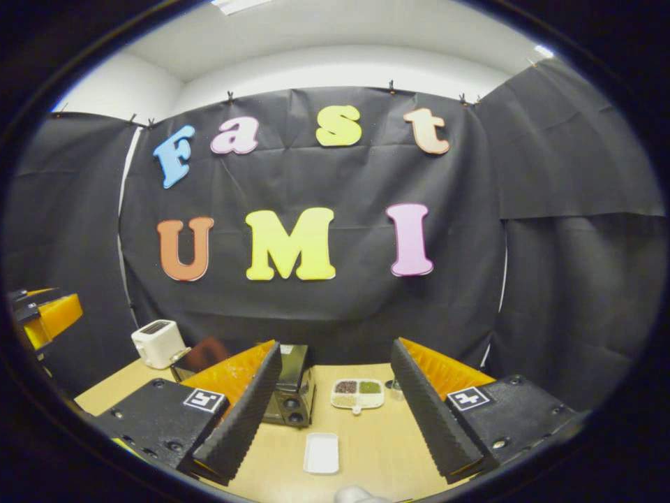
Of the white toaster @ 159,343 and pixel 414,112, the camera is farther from pixel 414,112.
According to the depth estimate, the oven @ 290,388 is 0.377 meters from the camera.
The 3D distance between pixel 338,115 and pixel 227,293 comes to 1.001 meters.
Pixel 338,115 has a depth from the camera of 0.828 meters.
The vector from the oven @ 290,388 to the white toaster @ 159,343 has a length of 0.599 meters.
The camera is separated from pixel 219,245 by 0.839 meters.
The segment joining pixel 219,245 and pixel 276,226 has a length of 0.261 meters.
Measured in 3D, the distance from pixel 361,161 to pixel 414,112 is 0.429 meters.
